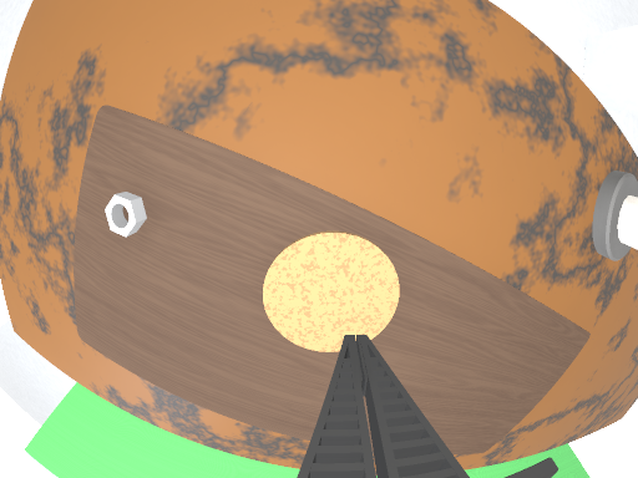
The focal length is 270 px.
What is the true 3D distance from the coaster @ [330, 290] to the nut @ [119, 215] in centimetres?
15.5
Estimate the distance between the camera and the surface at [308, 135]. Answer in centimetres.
14.9
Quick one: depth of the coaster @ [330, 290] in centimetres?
17.2
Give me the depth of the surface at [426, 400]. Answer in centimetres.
21.4
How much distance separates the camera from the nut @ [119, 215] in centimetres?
15.4
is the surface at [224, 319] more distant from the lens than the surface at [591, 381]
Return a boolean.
False
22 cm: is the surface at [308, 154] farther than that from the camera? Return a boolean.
False
